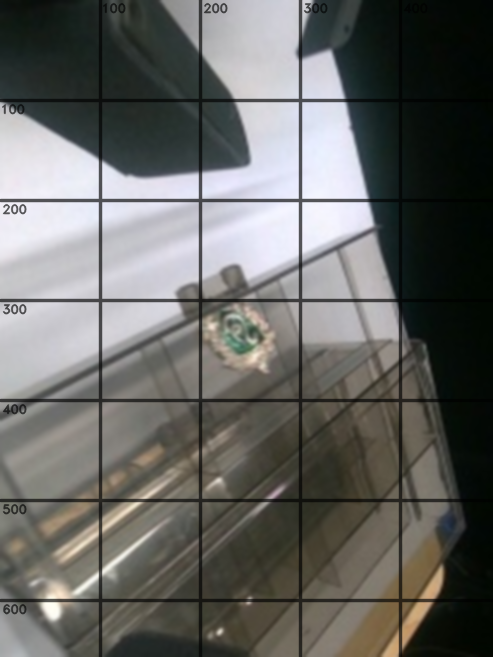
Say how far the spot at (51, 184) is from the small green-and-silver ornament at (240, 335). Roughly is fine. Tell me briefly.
That's roughly 13 centimeters.
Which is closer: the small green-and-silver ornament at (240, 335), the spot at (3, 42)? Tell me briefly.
The spot at (3, 42) sits closer.
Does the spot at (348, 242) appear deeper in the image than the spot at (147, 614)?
yes
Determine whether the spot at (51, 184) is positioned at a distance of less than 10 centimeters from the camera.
no
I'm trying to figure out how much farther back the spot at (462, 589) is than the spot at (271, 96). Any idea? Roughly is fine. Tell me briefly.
96 centimeters.
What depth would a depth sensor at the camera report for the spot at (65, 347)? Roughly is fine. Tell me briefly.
Around 27 centimeters.
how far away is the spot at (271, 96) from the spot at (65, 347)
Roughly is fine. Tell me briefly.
Best guess: 23 centimeters.
